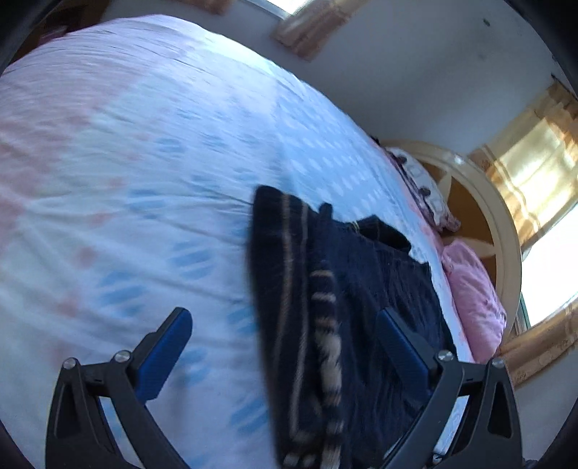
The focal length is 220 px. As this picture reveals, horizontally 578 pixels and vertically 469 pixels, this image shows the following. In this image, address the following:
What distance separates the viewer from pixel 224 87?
0.303m

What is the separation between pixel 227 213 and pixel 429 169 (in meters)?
1.645

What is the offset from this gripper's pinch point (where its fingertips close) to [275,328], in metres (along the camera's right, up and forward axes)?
(-0.004, -0.019, 0.009)

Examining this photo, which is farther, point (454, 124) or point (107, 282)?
point (454, 124)

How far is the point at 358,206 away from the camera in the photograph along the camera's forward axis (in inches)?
14.93

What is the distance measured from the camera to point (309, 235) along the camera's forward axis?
7.18 inches

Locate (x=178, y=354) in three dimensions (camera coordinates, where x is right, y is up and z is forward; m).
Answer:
(-0.047, -0.049, 0.084)

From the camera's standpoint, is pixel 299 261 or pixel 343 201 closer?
pixel 299 261

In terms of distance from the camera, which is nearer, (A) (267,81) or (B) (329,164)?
(B) (329,164)

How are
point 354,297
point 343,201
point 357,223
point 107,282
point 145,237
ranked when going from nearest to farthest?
point 107,282
point 145,237
point 354,297
point 357,223
point 343,201

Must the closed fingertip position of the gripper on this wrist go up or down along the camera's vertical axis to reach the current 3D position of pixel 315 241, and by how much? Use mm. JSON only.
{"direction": "up", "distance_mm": 39}

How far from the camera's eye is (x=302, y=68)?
1.394 m

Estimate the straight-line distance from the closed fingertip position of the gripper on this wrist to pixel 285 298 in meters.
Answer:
0.017

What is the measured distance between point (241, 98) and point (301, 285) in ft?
1.103

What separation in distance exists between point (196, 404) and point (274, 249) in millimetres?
119

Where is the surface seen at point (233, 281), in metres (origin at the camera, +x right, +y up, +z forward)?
(-0.033, -0.024, 0.149)

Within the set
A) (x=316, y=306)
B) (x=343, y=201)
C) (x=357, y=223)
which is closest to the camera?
(x=316, y=306)

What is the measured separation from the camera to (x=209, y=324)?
0.123 metres

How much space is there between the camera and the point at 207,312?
0.126 metres

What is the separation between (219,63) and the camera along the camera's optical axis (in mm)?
357

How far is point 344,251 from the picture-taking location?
8.51 inches

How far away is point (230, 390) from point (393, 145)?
1966 millimetres

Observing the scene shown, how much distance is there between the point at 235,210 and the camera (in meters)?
0.184

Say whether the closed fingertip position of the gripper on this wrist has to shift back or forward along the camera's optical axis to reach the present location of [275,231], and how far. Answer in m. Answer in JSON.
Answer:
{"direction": "forward", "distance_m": 0.041}

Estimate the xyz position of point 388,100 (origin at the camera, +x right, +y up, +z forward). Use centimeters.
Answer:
(108.5, 148.4, 170.0)

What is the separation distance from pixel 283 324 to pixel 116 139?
20.1cm

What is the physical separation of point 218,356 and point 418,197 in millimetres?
1235
